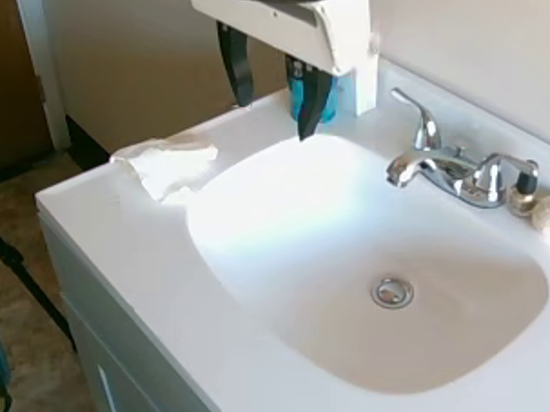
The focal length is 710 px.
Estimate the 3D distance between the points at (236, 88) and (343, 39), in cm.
18.0
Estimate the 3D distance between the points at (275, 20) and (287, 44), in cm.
2.3
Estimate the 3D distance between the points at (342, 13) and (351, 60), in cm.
4.4
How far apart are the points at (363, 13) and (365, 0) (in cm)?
1.0
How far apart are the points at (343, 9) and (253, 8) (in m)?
0.104
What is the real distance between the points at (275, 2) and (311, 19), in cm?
4.2
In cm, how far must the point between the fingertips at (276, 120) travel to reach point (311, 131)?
5.1
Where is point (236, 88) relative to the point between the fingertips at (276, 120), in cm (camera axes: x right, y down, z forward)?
-4.0, -3.3, 0.1
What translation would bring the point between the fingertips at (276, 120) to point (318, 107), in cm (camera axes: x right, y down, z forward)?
4.5, -1.1, -4.7
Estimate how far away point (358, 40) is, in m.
0.590
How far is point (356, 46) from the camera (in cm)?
59.0
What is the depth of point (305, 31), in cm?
59.8
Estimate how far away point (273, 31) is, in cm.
62.5
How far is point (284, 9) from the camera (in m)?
0.605
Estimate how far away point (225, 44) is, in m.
0.691
